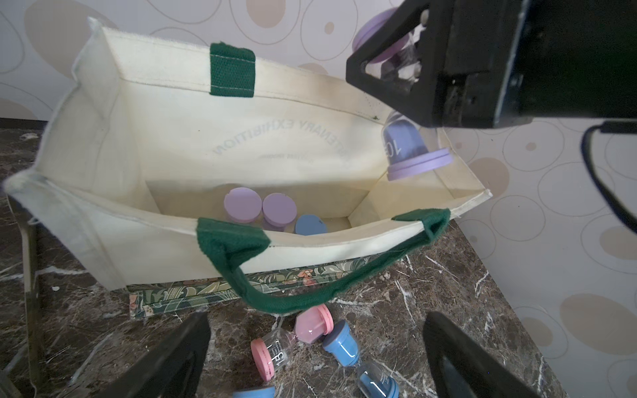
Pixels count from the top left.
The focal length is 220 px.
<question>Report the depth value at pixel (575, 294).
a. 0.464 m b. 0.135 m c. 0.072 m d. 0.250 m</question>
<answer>a</answer>
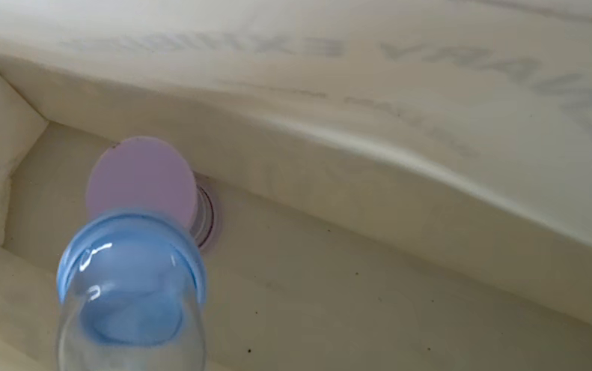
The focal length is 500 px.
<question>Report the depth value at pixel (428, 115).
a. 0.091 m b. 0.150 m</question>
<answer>b</answer>
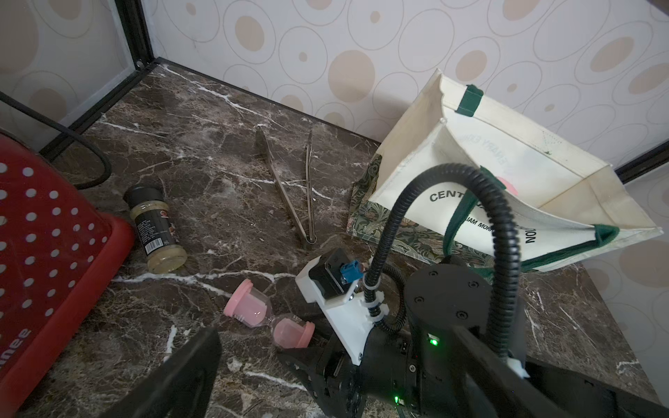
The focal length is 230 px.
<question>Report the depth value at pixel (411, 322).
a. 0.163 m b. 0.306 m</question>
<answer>a</answer>
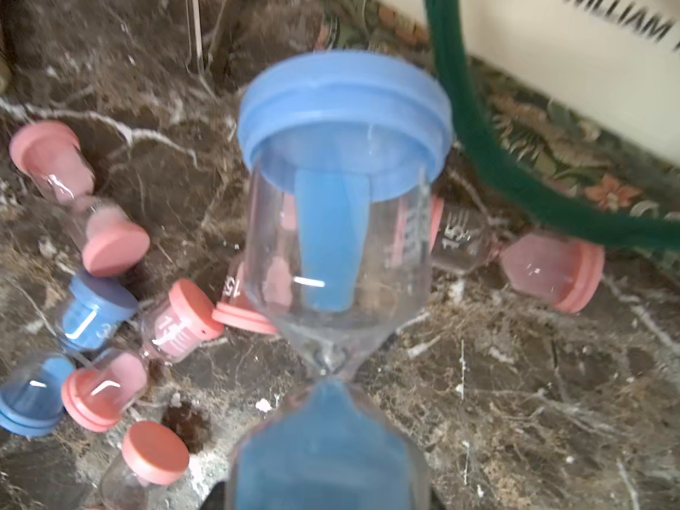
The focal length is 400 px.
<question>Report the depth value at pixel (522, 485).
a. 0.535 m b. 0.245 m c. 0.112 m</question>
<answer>b</answer>
